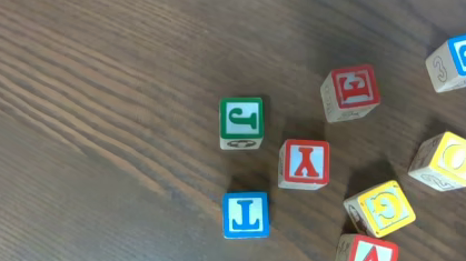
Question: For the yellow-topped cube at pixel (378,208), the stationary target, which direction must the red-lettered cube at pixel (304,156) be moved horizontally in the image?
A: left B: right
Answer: B

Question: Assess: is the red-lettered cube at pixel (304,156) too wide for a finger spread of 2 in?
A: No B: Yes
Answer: A

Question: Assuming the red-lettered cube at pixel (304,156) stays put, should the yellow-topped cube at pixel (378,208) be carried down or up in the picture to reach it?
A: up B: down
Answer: A

